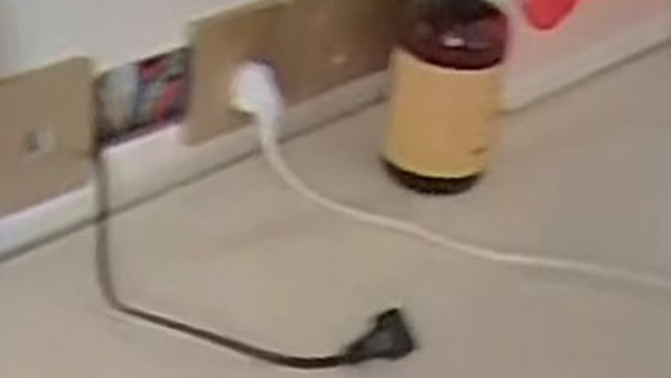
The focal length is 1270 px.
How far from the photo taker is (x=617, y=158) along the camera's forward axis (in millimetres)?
1110

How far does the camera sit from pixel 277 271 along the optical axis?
2.816ft

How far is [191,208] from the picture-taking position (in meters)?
0.856

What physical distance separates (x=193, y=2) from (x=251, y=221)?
27.0 cm

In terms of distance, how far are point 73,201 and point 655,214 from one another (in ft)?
2.149

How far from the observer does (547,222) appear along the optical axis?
1.117 m

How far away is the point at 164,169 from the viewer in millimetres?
868

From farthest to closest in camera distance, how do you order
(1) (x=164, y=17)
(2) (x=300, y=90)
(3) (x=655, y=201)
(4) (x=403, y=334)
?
(3) (x=655, y=201), (1) (x=164, y=17), (2) (x=300, y=90), (4) (x=403, y=334)

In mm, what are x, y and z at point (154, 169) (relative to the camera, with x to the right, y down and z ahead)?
(-124, -13, 862)

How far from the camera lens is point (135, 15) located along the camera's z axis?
1088 mm

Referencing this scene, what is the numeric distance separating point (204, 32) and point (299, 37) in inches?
3.66

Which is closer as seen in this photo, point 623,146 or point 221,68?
point 221,68

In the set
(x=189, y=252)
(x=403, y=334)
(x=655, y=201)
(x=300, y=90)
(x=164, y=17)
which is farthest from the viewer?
(x=655, y=201)

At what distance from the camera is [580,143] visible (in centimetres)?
104.0

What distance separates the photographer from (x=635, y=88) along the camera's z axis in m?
1.110

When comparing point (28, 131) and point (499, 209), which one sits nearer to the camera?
point (28, 131)

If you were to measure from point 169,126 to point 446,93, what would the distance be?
7.40 inches

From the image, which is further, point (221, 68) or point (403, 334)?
point (221, 68)

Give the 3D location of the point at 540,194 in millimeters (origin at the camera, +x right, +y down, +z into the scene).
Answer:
(168, 5, 1058)

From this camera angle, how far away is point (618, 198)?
1.168 metres

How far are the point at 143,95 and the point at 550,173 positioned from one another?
1.162ft

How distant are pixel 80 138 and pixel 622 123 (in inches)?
19.15

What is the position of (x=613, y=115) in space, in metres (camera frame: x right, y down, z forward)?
(0.224, -0.060, 1.052)
